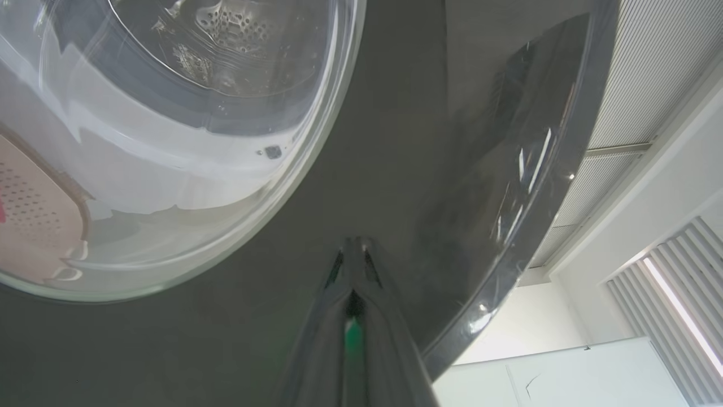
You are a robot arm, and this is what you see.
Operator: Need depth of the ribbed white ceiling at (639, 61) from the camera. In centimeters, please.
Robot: 127.2 centimeters
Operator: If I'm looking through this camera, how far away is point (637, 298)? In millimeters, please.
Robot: 1863 millimeters
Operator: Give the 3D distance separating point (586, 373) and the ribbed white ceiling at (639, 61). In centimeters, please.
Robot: 151.0 centimeters
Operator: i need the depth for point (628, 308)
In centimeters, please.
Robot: 193.0 centimeters
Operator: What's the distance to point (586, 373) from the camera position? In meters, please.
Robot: 1.175 meters
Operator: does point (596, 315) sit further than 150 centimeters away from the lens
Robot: yes
